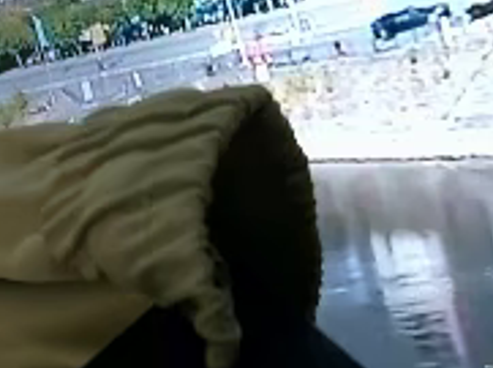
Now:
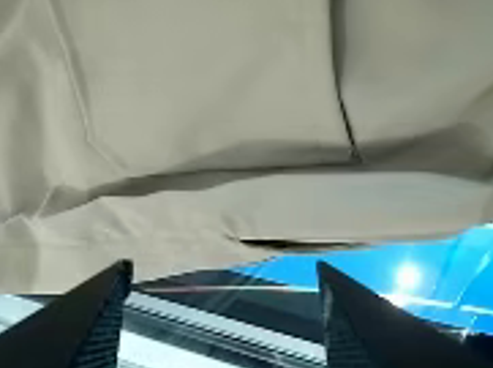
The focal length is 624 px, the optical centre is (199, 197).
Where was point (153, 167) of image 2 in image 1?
out of view
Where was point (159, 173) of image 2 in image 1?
out of view
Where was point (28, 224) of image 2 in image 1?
out of view
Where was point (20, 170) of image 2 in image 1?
out of view
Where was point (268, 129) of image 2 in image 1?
out of view
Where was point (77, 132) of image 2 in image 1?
out of view
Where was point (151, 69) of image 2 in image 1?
out of view
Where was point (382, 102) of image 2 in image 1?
out of view
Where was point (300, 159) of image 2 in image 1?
out of view
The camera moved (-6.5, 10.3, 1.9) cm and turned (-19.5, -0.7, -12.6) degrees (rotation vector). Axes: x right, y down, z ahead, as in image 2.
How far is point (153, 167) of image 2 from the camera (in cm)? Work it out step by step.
Same point in image 1: out of view, so can't triangulate
Estimated depth ~ 33.5 cm
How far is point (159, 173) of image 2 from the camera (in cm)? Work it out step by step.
Same point in image 1: out of view, so can't triangulate
Estimated depth ~ 33.7 cm
